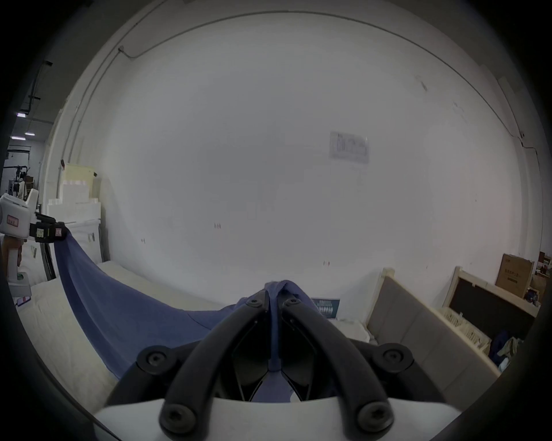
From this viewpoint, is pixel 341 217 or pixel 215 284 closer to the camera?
pixel 341 217

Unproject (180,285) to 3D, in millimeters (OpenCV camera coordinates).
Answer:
(-640, 428, 913)

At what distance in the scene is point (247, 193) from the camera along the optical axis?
2.745 ft

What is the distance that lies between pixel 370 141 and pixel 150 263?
1.641m

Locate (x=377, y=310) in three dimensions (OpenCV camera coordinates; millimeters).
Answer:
(520, 460, 652)

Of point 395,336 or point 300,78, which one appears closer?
point 395,336

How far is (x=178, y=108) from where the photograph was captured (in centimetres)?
84.2

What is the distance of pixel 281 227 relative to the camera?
0.831 metres

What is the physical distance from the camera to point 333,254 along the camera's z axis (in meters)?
0.814

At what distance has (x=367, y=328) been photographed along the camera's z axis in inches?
26.42

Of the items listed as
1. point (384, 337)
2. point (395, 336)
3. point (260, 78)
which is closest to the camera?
point (395, 336)

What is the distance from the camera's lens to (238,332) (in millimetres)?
60

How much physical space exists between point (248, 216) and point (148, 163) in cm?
86.7

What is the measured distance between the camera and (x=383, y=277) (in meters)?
0.712

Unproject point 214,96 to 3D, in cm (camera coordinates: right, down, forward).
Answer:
(-39.9, -81.0, 81.1)

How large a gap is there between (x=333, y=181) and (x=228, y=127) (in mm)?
661

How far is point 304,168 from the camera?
0.799 metres

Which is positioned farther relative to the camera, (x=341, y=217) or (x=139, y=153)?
(x=139, y=153)

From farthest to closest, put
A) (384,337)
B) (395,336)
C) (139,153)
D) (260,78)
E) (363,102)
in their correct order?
(139,153) > (260,78) > (363,102) > (384,337) > (395,336)

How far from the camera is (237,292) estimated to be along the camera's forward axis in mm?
875

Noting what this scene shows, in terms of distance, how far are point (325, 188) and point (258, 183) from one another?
0.345 m

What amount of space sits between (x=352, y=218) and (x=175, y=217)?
1.027m

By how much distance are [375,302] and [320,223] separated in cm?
54.0
